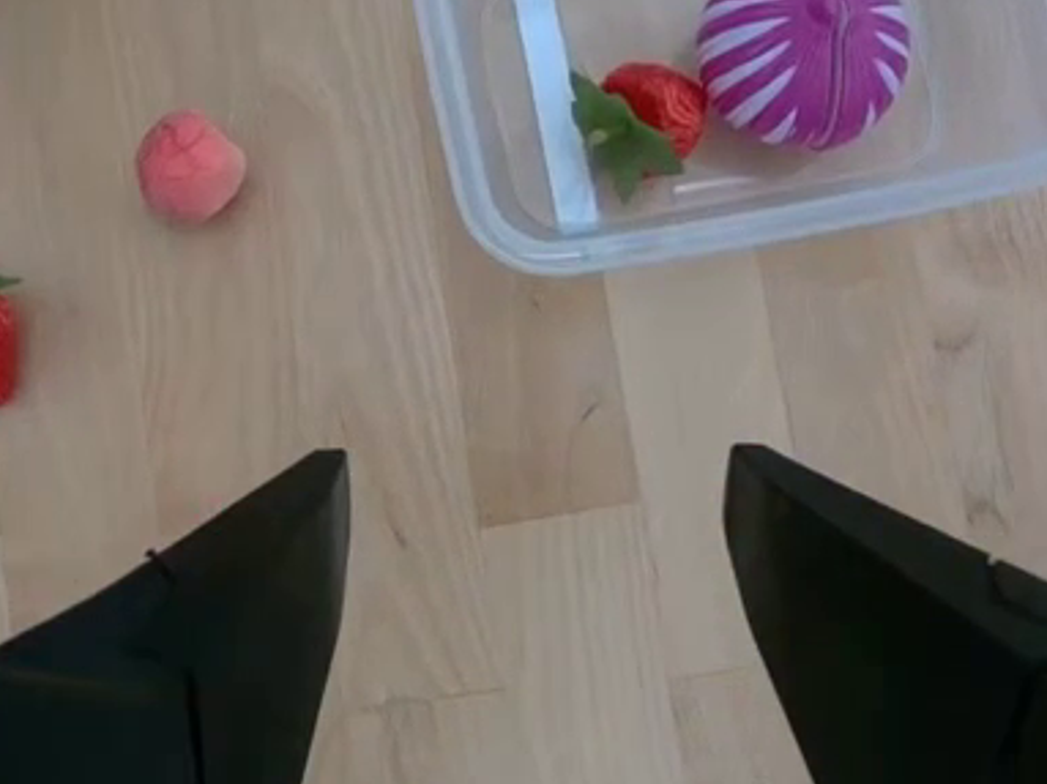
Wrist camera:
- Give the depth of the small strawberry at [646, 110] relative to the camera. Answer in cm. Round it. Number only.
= 24
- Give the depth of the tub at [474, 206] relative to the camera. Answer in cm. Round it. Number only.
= 22
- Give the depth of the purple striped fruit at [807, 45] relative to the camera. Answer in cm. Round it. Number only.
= 23
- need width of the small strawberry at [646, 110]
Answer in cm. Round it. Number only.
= 3
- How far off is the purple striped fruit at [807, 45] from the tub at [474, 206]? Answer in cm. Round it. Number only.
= 10
